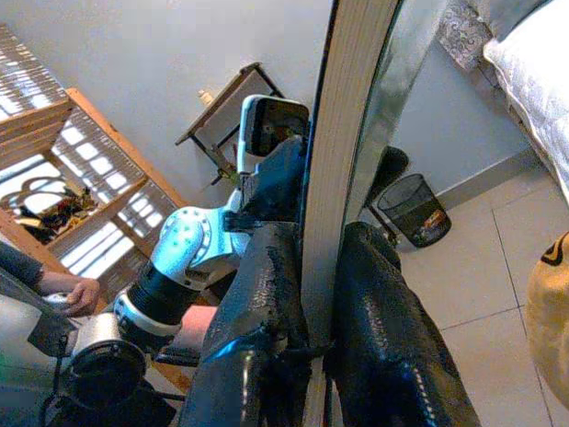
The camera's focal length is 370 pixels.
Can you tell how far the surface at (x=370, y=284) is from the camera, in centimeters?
around 6.9 cm
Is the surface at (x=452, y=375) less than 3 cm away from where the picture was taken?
no
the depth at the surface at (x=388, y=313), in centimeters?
around 6.4 cm
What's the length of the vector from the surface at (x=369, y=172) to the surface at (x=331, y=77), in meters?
around 0.022 m
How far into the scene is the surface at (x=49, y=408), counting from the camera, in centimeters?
around 33.3 cm
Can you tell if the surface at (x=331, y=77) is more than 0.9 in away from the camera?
yes
